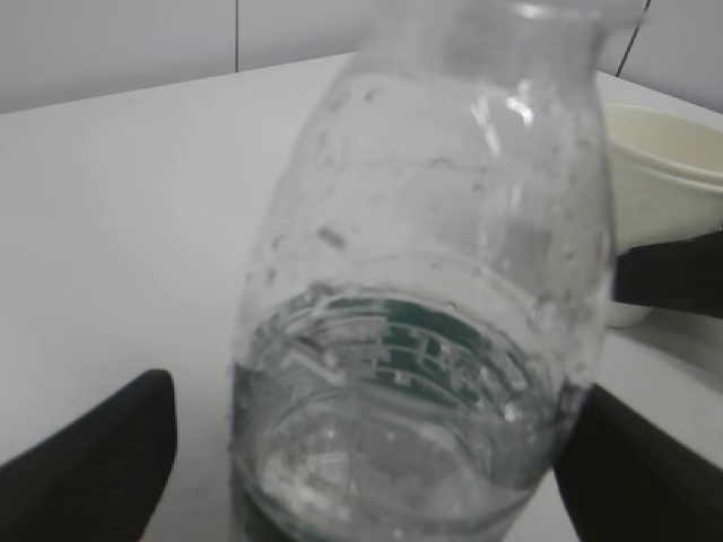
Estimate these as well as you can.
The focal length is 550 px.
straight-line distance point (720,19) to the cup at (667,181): 20.2 in
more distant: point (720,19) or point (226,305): Point (720,19)
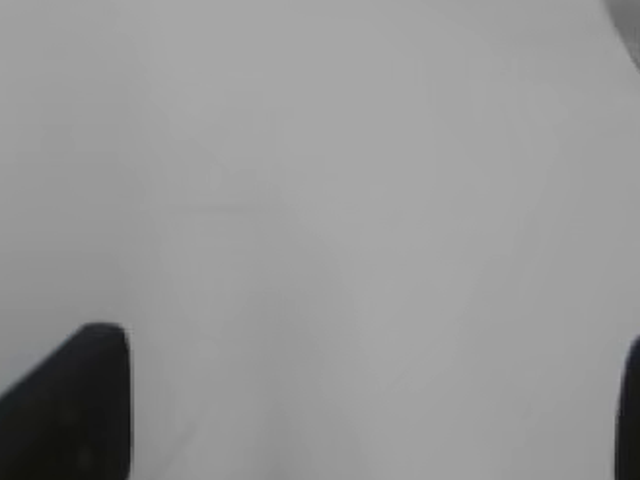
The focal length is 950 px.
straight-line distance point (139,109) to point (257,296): 4.4 in
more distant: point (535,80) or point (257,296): Point (535,80)
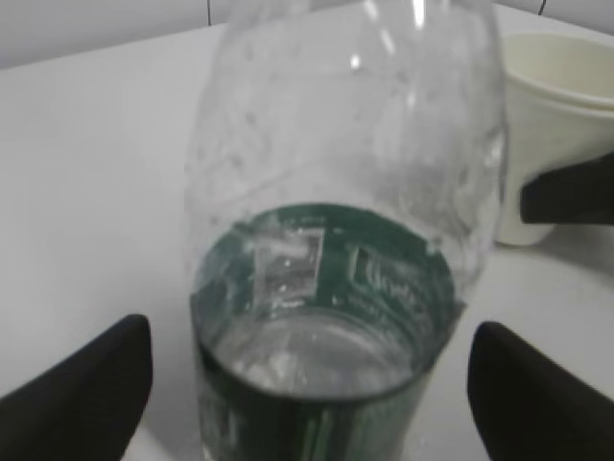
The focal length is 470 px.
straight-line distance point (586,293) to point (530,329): 1.8 in
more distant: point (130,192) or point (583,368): Point (130,192)
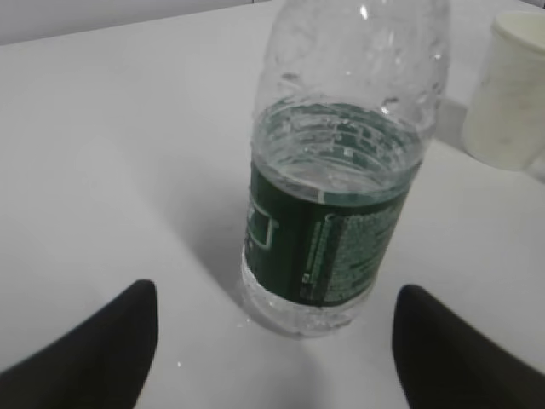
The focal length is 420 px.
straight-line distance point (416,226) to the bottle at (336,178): 5.2 in
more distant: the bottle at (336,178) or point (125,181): Point (125,181)
